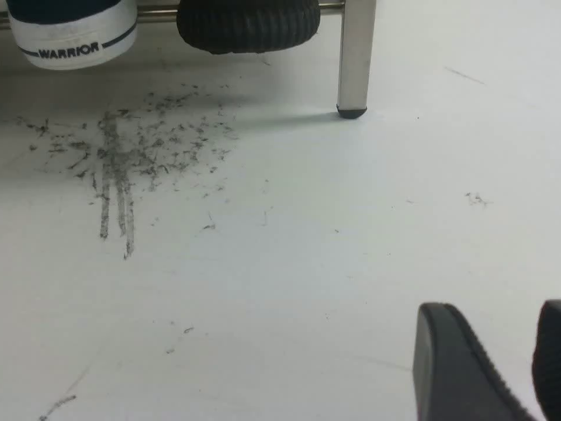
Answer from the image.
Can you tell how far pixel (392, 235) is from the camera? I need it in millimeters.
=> 306
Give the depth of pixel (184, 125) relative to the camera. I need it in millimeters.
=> 389
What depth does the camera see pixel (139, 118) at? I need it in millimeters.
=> 395
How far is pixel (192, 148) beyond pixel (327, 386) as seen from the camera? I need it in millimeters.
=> 131
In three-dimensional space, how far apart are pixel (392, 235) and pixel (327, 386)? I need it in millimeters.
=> 104
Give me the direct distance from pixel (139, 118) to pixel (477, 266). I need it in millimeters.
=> 256
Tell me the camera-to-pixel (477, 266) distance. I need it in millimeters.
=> 288
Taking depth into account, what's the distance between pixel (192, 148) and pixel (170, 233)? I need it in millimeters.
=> 82
